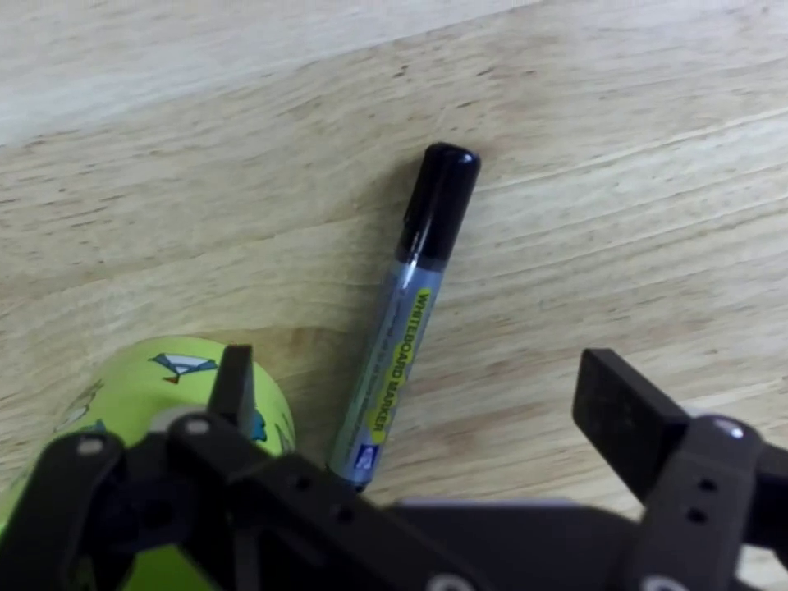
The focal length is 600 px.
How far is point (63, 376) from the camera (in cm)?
22.3
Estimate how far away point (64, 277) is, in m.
0.211
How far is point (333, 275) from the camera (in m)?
0.214
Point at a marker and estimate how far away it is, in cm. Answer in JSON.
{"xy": [451, 165], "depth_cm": 18.7}
